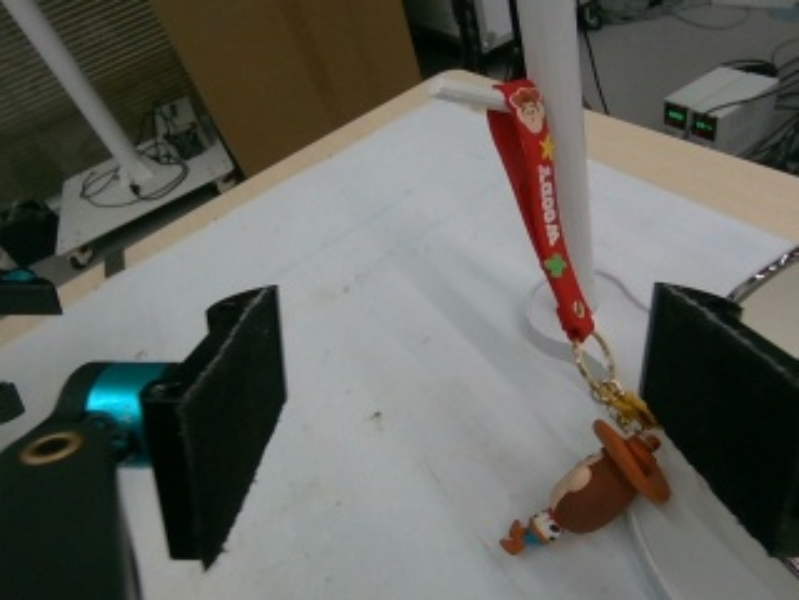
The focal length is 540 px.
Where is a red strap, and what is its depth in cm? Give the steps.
Position in the image: (518, 128)
Edges: (507, 82), (575, 341)
Size in pixels = √((575 − 507)² + (341 − 82)²) = 268 px
Real size ≈ 10.8 cm
Depth = focal length × real size / size in pixels = 540 × 10.8 / 268 = 21.8 cm
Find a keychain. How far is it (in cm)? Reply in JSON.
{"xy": [617, 473], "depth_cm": 20.7}
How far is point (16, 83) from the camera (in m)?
2.297
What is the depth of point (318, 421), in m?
0.311
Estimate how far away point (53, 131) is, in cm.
243.7
